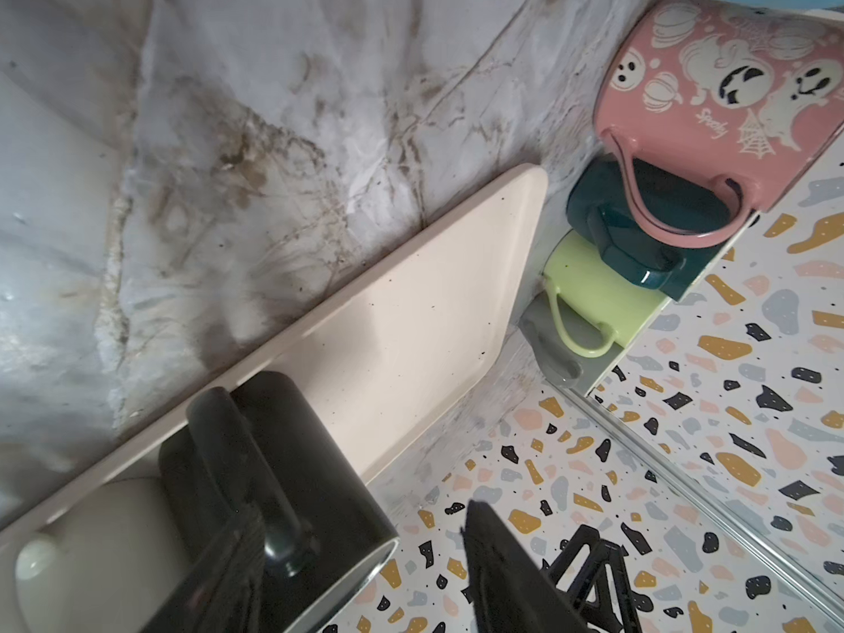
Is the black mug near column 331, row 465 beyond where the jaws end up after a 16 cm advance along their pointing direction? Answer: nope
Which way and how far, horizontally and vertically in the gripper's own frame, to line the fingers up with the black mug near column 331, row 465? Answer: 1.5 cm left, 5.1 cm down
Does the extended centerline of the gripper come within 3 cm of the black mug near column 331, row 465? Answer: nope
